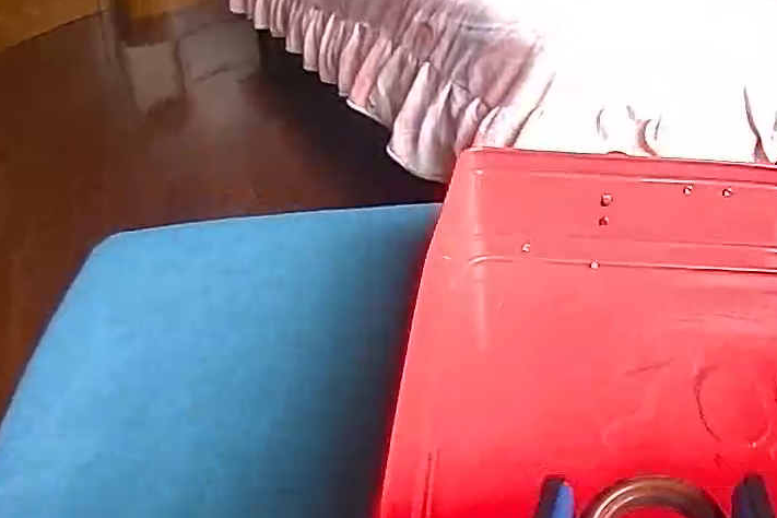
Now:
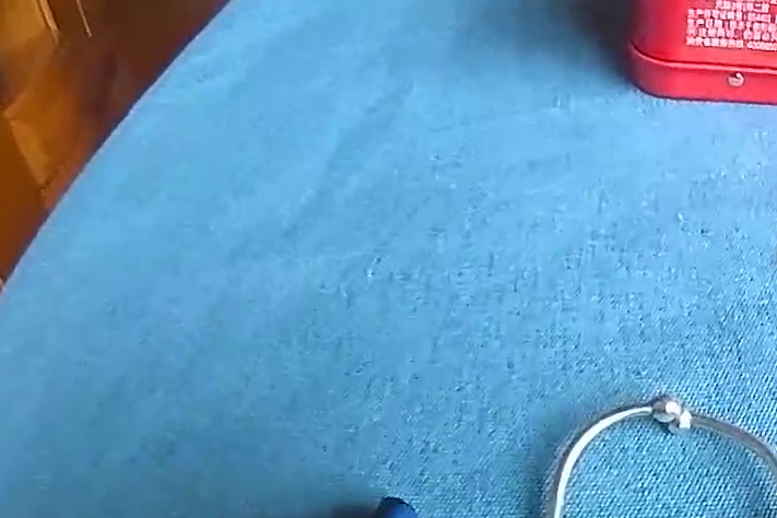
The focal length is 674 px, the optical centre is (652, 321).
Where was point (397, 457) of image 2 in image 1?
out of view
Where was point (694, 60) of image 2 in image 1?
out of view
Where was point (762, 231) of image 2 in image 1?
out of view
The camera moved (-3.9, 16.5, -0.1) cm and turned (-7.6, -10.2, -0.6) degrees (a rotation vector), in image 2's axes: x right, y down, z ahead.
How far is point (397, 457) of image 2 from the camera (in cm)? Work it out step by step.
Match in image 1: out of view, so can't triangulate
Depth ≈ 12.5 cm
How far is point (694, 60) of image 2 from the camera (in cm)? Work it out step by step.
Match in image 1: out of view, so can't triangulate
Depth ≈ 19.8 cm
